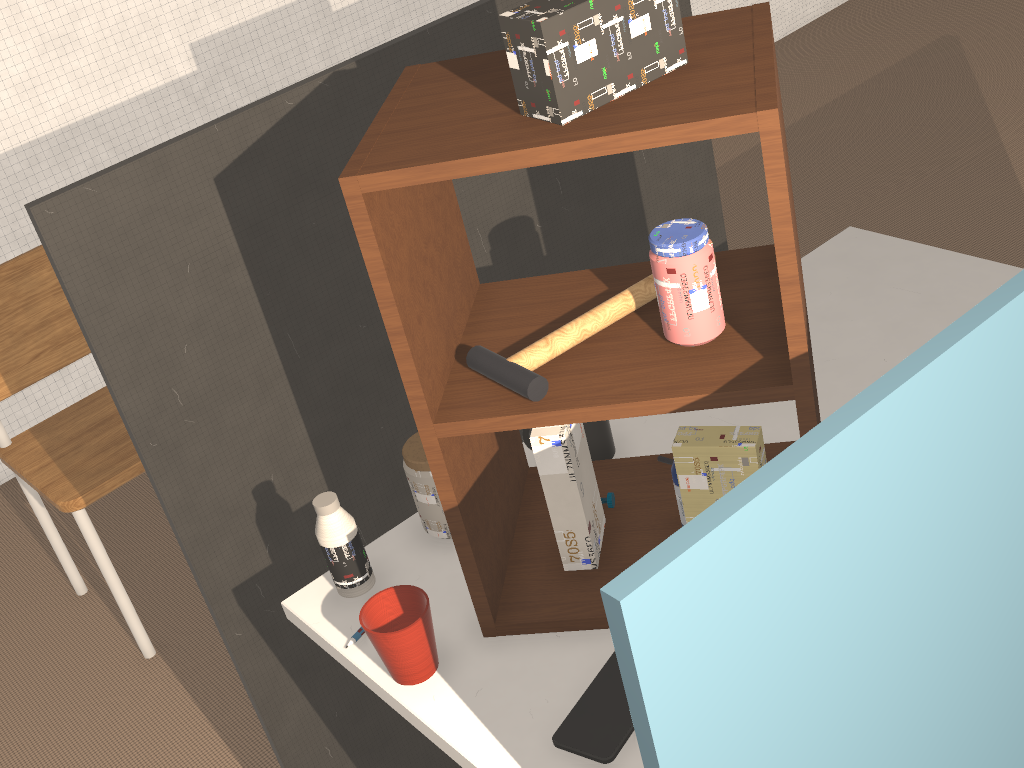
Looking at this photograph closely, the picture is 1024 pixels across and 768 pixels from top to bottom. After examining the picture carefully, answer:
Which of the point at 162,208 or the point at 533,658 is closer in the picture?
the point at 533,658

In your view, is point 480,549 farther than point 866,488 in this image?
Yes

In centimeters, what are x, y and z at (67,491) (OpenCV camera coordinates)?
(-95.7, 23.1, 280.4)

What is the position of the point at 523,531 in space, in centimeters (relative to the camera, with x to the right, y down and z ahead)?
(1.4, 18.1, 159.8)

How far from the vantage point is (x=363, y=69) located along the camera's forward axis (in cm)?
181.6

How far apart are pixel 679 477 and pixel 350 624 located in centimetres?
44.3

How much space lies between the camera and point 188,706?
283.0 centimetres

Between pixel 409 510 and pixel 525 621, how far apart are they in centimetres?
67.0

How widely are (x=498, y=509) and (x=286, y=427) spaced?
49.3cm

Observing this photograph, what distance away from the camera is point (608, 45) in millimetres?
1176

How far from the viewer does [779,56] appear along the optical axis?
540.4cm

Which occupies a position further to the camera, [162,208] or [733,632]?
[162,208]

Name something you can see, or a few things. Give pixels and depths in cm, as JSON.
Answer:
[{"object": "cup", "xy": [406, 645], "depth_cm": 139.9}, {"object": "jar", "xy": [686, 282], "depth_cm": 129.4}]

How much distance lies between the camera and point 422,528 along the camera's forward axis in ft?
5.513

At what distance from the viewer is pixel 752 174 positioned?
14.721ft

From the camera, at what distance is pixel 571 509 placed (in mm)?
1465

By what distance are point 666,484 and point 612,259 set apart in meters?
0.696

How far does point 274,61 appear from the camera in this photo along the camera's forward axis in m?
4.047
